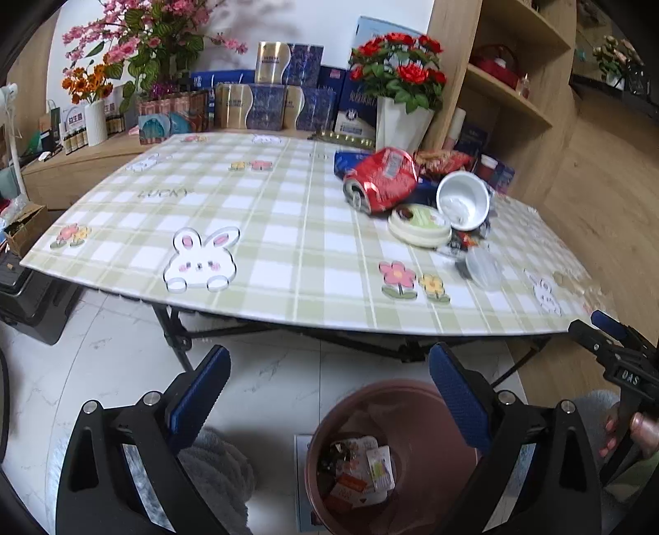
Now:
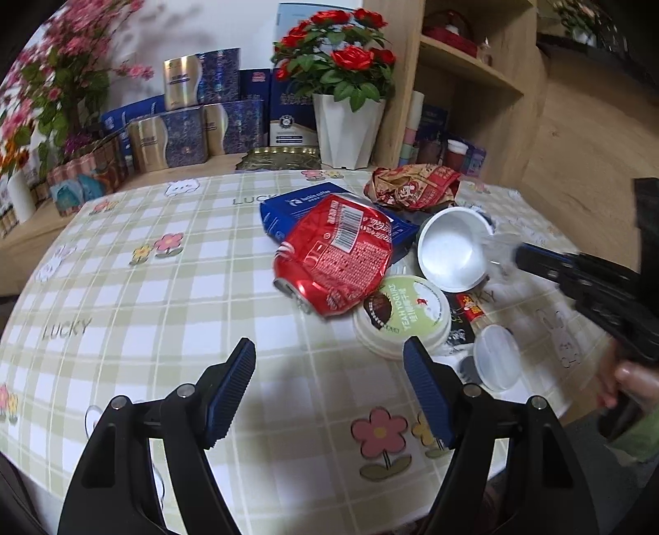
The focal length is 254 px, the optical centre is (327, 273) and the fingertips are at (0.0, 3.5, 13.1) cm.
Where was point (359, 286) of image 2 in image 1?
[396, 193]
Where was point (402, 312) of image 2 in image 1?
[419, 219]
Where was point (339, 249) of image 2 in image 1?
[387, 176]
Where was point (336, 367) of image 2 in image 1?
[373, 237]
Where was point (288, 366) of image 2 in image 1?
[343, 229]
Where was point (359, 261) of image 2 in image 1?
[398, 183]
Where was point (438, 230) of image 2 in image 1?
[452, 189]
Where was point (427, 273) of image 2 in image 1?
[440, 209]
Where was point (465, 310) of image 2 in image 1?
[464, 240]
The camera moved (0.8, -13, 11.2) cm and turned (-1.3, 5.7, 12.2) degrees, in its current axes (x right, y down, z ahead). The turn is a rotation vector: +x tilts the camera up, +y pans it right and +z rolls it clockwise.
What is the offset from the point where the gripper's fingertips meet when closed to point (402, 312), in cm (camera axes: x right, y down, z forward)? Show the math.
Same point in image 1: (419, 219)
Lens distortion: too large to triangulate
Depth by eye ≈ 20.3 cm
Right of the camera ≈ 6.2 cm
Down from the camera ≈ 3.3 cm
From the fingertips = (right, down, depth) - fingertips = (6.2, 3.3, 20.3) - (0.0, 3.5, 13.1) = (6.2, -0.2, 7.2) cm
Between the fingers? no
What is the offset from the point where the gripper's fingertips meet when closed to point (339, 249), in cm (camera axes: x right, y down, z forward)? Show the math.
Same point in image 1: (387, 176)
Lens distortion: too large to triangulate
Depth by eye ≈ 21.2 cm
Right of the camera = (x - centre x) × depth / focal length = (339 - 327) × 21.2 / 254 = 1.0 cm
Down from the camera = (y - centre y) × depth / focal length = (249 - 273) × 21.2 / 254 = -2.0 cm
From the fingertips = (right, down, depth) - fingertips = (1.0, -2.0, 21.2) - (0.0, 3.5, 13.1) = (1.0, -5.5, 8.1) cm
Between the fingers? no
